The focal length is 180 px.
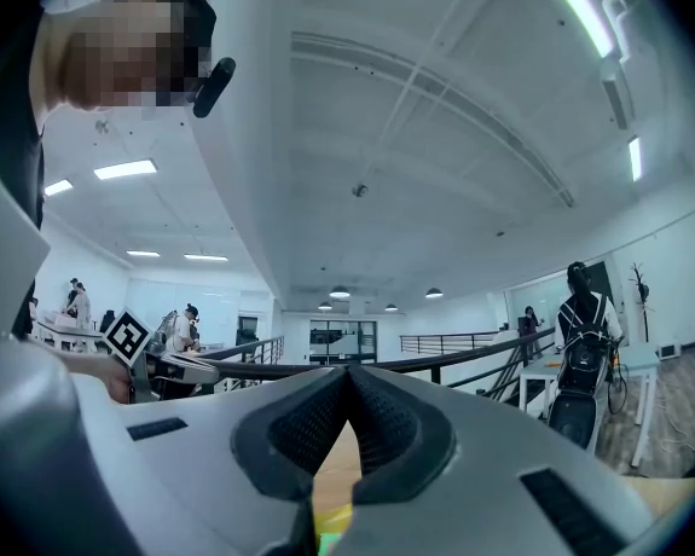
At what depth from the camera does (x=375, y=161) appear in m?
2.48

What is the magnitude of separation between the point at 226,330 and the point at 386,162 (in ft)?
18.41

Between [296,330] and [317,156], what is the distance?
5.66 meters

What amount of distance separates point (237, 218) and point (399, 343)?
685.8 centimetres

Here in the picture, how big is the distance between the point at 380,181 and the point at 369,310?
4.97 meters

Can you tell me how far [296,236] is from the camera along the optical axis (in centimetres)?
449.5

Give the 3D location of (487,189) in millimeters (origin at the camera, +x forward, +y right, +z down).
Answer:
(2732, 2626, -1665)

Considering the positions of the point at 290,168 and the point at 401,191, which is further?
the point at 401,191

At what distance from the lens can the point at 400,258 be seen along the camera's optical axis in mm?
5554

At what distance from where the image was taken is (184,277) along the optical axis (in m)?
4.58

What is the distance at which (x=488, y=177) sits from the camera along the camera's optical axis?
2.48 m

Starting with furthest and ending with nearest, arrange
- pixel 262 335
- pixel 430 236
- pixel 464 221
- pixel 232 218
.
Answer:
pixel 262 335 → pixel 430 236 → pixel 464 221 → pixel 232 218

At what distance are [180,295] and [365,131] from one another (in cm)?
631.4

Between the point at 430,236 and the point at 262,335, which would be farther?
the point at 262,335

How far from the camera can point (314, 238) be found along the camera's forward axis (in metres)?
4.59

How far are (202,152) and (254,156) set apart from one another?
0.55m

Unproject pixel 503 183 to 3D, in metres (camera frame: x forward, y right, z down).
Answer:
(2.517, 2.852, -1.737)

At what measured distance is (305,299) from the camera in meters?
6.68

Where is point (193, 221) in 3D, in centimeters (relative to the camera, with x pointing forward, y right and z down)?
(367.8, -383.6, -140.5)

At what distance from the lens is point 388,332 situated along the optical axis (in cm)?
682.4

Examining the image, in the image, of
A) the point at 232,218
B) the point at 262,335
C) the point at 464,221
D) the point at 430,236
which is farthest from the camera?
the point at 262,335

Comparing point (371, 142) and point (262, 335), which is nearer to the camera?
point (371, 142)

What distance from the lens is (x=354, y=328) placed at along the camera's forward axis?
22.577 ft
